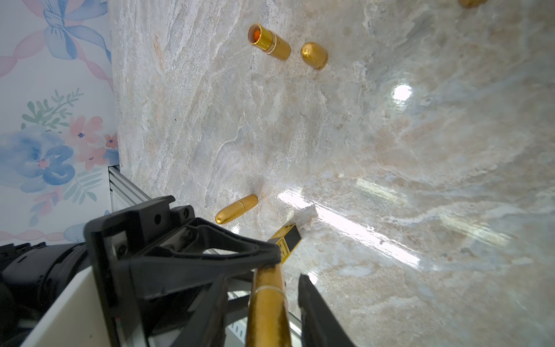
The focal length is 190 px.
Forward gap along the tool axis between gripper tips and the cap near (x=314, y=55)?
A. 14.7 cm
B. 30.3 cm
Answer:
A. 14.7 cm
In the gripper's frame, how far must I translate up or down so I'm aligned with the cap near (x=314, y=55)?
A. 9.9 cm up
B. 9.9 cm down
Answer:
A. 9.9 cm up
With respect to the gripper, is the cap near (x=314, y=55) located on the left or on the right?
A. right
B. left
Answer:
A. right
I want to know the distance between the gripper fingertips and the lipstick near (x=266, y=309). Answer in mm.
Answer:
14 mm
